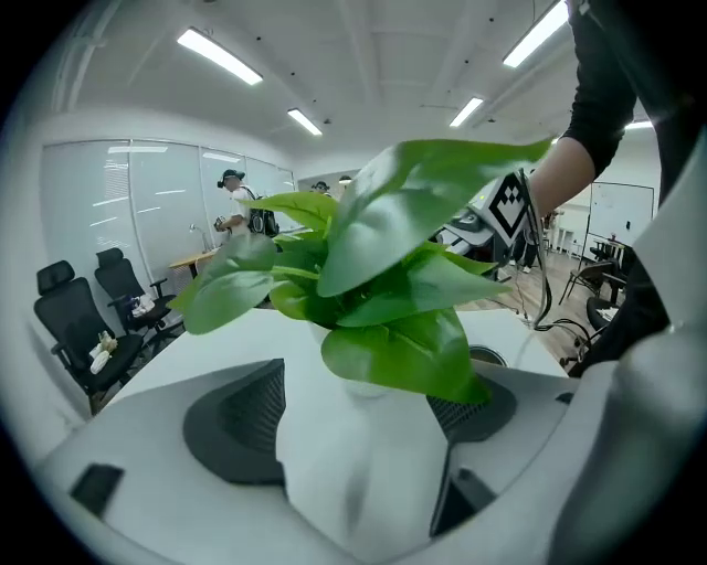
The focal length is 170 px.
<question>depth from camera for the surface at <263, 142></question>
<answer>Approx. 282.7 cm</answer>
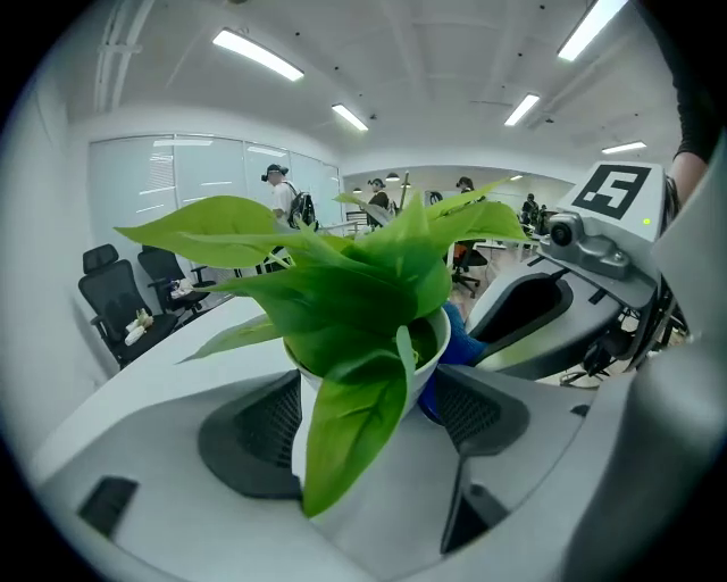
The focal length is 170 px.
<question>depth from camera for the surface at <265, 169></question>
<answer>Approx. 231.7 cm</answer>
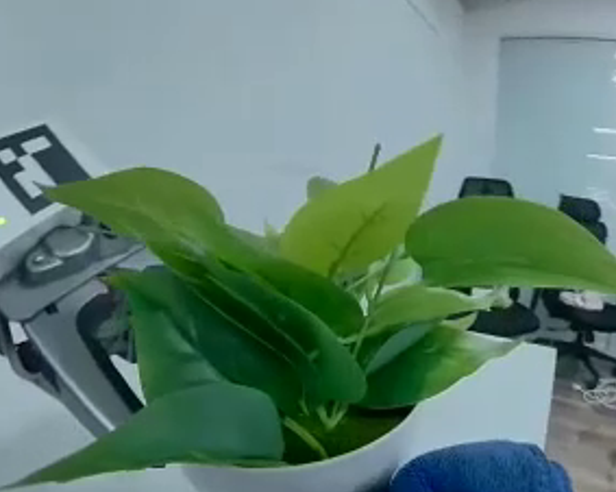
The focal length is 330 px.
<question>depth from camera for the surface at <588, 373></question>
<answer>Approx. 145.0 cm</answer>
